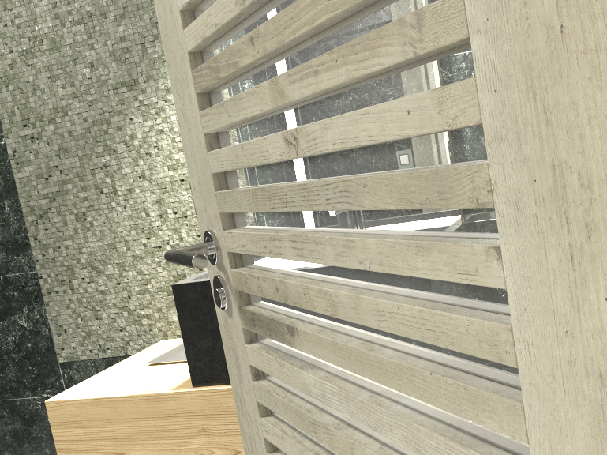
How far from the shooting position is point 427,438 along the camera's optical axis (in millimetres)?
689

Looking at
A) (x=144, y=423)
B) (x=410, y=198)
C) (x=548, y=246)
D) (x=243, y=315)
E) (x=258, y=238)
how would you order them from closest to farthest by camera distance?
(x=548, y=246) < (x=410, y=198) < (x=258, y=238) < (x=243, y=315) < (x=144, y=423)

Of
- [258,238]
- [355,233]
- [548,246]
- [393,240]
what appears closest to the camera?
[548,246]

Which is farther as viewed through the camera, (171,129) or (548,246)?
(171,129)

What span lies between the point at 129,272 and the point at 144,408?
85 centimetres

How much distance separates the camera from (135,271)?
2949 millimetres

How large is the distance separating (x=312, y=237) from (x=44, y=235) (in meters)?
2.48

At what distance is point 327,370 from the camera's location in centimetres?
95

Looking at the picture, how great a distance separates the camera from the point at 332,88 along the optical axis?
741 mm

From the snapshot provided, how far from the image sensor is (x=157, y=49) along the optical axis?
2.76 m

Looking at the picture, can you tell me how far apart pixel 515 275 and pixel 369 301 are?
26 cm

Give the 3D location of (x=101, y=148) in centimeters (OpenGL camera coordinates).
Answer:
(-79, 31, -292)

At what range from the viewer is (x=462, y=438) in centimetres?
65

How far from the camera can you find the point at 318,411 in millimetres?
993

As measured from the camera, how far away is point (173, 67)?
4.12ft

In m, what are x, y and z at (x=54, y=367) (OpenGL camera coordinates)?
(-1.06, -0.61, -3.19)

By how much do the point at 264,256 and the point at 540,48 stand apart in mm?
639

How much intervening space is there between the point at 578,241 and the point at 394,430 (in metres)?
0.39

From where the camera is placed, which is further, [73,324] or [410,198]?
[73,324]

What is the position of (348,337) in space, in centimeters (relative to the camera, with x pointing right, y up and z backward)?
(6, -14, -85)

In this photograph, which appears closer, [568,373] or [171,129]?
[568,373]

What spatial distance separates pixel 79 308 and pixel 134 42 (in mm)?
1127

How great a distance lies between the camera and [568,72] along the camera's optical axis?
0.42 metres
